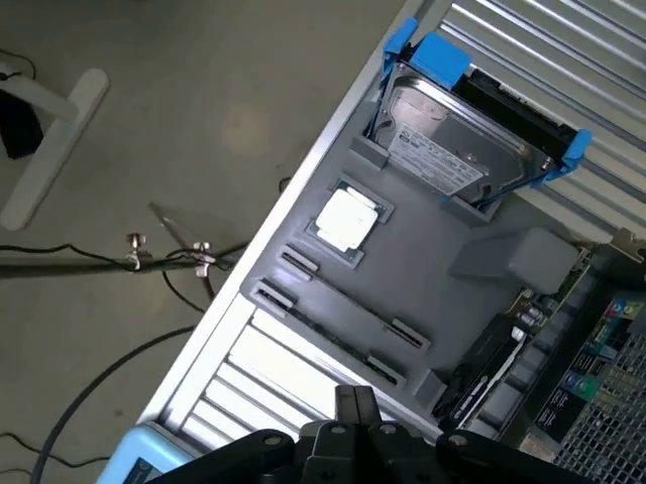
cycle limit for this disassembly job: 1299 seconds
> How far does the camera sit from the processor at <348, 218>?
Approx. 33.5 cm.
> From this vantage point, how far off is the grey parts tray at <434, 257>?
Approx. 34.5 cm.
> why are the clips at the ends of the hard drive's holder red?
they're not red, they're blue.
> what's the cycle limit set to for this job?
1299 seconds
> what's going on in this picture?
a robot gripper is over a grey tray holding computer parts, set on a ribbed metal worktop with a plain floor and some cables off to the left.
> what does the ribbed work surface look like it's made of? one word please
metal
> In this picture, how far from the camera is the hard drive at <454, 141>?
Approx. 23.3 cm.
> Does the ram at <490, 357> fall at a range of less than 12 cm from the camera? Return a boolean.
False
